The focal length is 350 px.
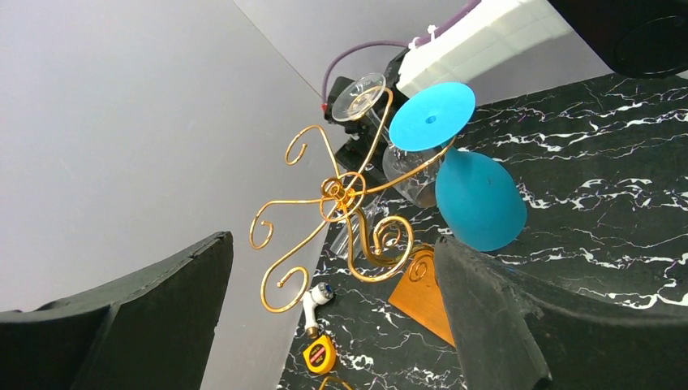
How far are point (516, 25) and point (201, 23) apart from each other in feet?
1.815

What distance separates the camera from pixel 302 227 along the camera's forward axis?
2.567ft

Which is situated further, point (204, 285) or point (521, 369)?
point (204, 285)

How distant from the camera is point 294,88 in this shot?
2.610ft

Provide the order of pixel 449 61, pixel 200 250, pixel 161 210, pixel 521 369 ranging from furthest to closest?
pixel 161 210 > pixel 449 61 > pixel 200 250 > pixel 521 369

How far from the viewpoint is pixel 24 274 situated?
0.432m

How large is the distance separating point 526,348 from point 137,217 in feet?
1.887

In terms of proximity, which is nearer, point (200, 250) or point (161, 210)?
point (200, 250)

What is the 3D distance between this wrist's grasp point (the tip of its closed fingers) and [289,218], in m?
0.616

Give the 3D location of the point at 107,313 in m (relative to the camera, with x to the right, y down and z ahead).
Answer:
(-0.046, 0.023, 0.070)

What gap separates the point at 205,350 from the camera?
121 millimetres

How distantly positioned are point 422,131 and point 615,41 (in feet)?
0.480

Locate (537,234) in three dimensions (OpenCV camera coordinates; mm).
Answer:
(303, 54, 528)

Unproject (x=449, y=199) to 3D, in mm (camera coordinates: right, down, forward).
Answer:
(110, 1, 343)

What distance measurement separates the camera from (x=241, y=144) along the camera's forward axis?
684 mm

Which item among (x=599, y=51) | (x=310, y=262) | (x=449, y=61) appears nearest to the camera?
(x=599, y=51)

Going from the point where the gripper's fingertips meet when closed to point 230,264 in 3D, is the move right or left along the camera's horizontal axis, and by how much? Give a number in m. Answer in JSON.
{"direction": "left", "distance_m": 0.043}

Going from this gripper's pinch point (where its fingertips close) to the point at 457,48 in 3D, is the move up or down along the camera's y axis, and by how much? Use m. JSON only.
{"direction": "up", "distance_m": 0.159}

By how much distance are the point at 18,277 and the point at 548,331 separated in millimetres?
568

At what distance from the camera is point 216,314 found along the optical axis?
0.426 ft

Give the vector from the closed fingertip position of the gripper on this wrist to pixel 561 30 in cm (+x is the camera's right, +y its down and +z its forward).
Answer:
(17.8, -14.9, 12.2)

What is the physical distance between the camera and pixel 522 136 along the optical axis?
2.069 ft

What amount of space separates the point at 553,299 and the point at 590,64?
0.682 metres

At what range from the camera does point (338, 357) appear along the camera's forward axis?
0.629 meters

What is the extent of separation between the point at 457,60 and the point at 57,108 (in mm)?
515

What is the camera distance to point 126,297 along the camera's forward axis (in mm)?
79

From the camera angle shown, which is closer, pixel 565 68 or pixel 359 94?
pixel 359 94
